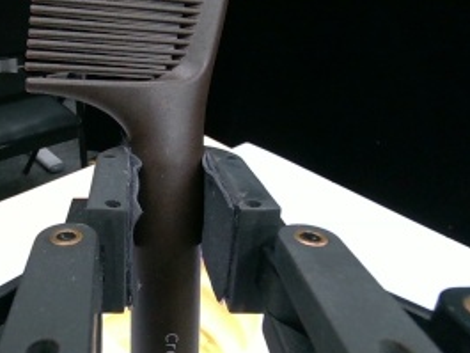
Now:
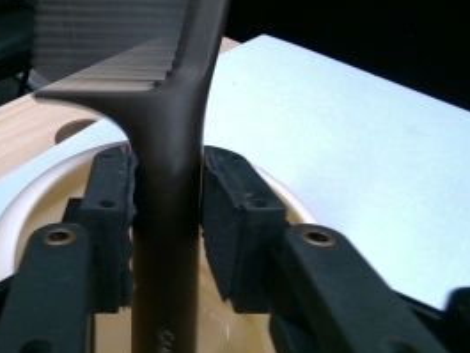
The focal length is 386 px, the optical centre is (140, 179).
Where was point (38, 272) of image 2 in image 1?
on the gripper
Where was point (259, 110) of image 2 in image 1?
hidden
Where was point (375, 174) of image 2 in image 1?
hidden
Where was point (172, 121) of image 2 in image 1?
moved
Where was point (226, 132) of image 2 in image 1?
hidden
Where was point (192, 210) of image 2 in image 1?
on the gripper
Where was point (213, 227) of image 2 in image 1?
on the gripper
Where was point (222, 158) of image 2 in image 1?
on the gripper
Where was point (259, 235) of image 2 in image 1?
on the gripper
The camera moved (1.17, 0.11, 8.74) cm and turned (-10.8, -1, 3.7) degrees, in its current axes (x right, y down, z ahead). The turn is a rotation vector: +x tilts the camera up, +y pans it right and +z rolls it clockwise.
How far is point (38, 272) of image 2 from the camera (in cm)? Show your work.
In image 1: it moves with the camera, so can't triangulate
Depth by eye: about 6.4 cm
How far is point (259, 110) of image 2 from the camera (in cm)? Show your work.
In image 1: hidden, so can't triangulate
Depth by eye: about 32.3 cm
